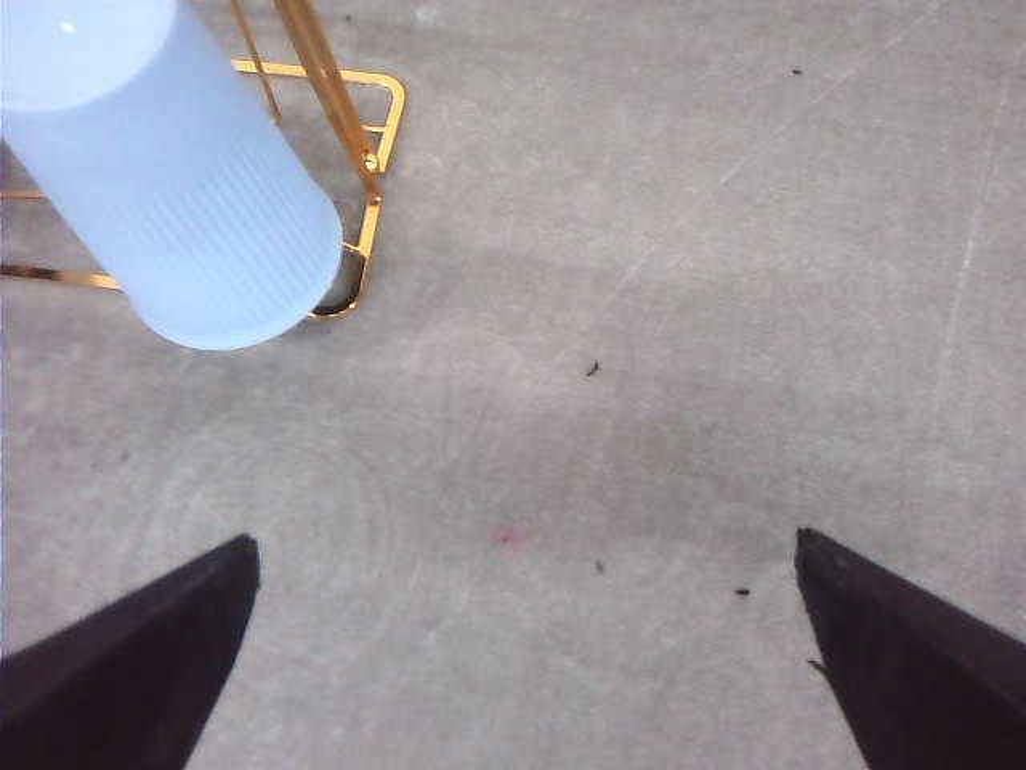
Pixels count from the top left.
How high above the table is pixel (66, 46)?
5.9 in
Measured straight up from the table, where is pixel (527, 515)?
0.0 in
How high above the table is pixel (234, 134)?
4.6 in
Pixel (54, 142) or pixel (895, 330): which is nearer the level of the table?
pixel (895, 330)
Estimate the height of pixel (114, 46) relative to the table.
5.9 in
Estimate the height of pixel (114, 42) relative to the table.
5.9 in
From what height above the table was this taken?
11.2 in
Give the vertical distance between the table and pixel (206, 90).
5.2 in
